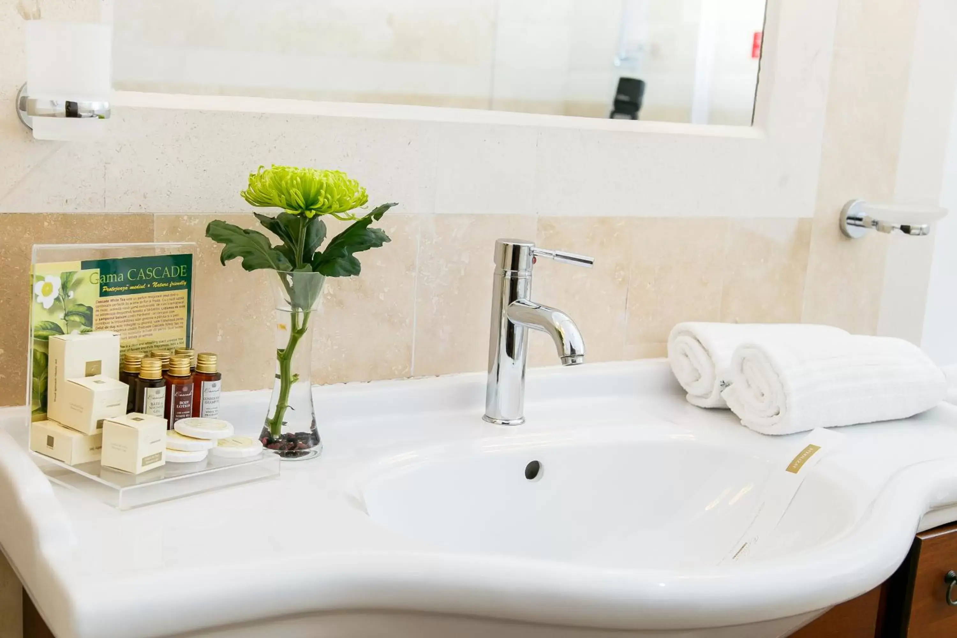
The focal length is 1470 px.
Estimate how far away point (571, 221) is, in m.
1.459
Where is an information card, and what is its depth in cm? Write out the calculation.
Position in the image: (110, 306)
Edge pixels: (32, 327), (190, 283)
Size in the image = sqrt((190 - 32)^2 + (327 - 283)^2) = 164 px
True size ≈ 12.9 cm
Distance = focal length * true size / size in the image = 1470 * 12.9 / 164 = 115.6 cm
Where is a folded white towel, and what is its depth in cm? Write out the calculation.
Position in the image: (830, 382)
Edge pixels: (723, 392), (943, 377)
Size in the image = sqrt((943 - 723)^2 + (392 - 377)^2) = 221 px
True size ≈ 21.0 cm
Distance = focal length * true size / size in the image = 1470 * 21.0 / 221 = 139.7 cm
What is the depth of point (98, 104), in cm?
114.6
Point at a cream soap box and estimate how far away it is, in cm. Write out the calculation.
Position in the image: (78, 364)
Edge pixels: (47, 413), (110, 332)
Size in the image = sqrt((110 - 47)^2 + (413 - 332)^2) = 103 px
True size ≈ 7.8 cm
Distance = focal length * true size / size in the image = 1470 * 7.8 / 103 = 111.3 cm
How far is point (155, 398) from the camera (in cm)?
113.9
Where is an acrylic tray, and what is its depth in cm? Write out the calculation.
Position in the image: (158, 478)
Edge pixels: (51, 480), (278, 472)
Size in the image = sqrt((278 - 51)^2 + (480 - 472)^2) = 227 px
True size ≈ 17.2 cm
Distance = focal length * true size / size in the image = 1470 * 17.2 / 227 = 111.4 cm
